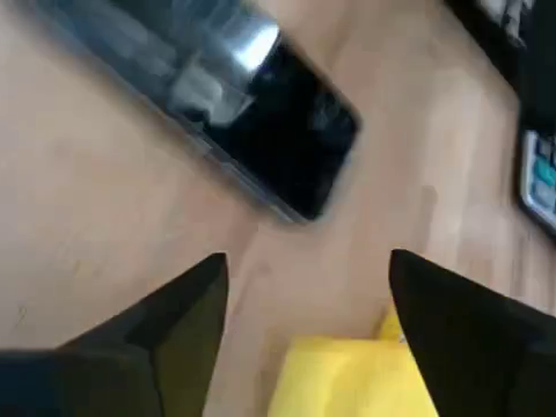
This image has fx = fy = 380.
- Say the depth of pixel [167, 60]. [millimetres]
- 152 mm.
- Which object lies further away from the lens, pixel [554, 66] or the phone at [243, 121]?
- The phone at [243, 121].
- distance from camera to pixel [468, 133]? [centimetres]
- 29.8 cm.
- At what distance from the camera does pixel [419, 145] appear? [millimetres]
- 254 mm.
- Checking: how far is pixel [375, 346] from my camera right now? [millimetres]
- 168 mm.
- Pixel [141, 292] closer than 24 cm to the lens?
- Yes.
